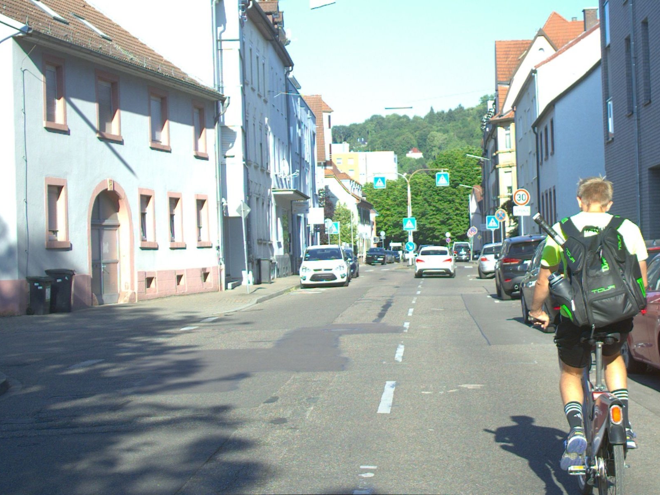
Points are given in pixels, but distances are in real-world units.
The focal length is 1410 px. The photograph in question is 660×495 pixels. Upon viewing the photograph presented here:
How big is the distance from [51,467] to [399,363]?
852 centimetres

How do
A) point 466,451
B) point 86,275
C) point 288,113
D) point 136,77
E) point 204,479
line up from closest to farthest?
point 204,479 → point 466,451 → point 86,275 → point 136,77 → point 288,113

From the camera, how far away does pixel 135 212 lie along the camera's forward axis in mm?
40597

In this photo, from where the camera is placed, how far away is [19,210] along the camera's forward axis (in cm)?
3353

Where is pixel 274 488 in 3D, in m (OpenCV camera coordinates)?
(-0.35, 1.51, 8.95)

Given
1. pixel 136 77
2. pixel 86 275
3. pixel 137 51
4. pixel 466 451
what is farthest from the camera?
pixel 137 51

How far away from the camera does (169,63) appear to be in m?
45.4

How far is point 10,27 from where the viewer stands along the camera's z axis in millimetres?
33572

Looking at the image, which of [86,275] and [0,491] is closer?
[0,491]

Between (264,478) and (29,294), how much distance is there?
25.2 m

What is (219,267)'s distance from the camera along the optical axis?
47.0 m

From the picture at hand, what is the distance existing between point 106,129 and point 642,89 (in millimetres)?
14225

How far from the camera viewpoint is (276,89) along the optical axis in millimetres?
63849

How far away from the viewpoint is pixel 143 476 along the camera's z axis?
9545mm

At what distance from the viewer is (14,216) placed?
33538mm

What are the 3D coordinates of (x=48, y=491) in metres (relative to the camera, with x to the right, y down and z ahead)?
(-1.82, 1.57, 9.16)

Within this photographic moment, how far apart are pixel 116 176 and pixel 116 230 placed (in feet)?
5.38

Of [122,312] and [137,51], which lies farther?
[137,51]

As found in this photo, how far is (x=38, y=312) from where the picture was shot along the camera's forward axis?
33.6 metres

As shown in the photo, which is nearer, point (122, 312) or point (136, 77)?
point (122, 312)

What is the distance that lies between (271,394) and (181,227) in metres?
29.7

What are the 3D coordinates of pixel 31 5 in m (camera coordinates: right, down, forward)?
(-7.89, -6.35, 37.39)

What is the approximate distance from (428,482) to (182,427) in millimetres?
3558
